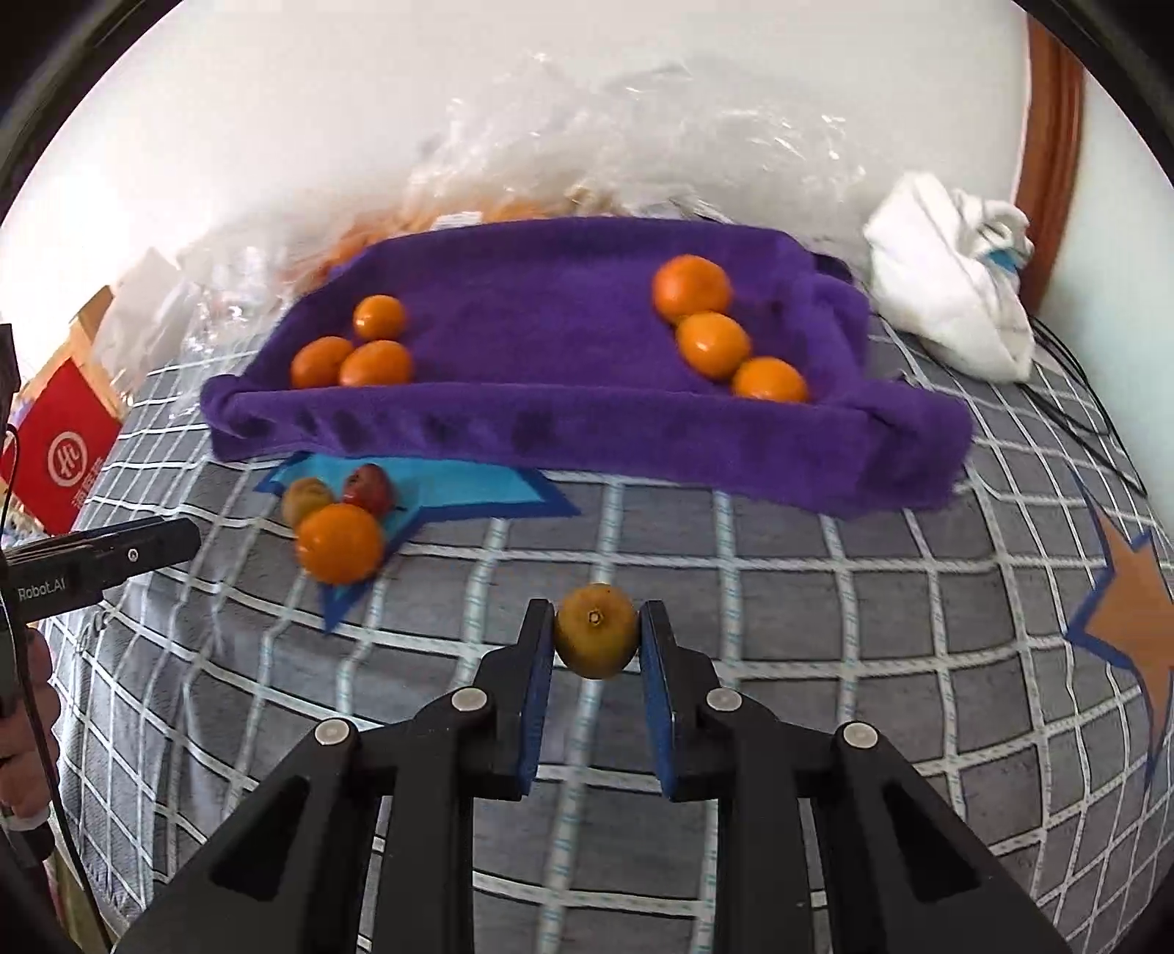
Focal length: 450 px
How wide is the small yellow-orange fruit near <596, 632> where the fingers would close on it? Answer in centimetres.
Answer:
I'd estimate 2.0 cm.
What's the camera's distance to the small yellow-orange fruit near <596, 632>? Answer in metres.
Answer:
About 0.104 m from the camera.
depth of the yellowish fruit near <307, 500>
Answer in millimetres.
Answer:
It's roughly 161 mm from the lens.
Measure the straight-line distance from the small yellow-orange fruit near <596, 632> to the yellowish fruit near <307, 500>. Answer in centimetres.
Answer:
Somewhere around 13.7 cm.
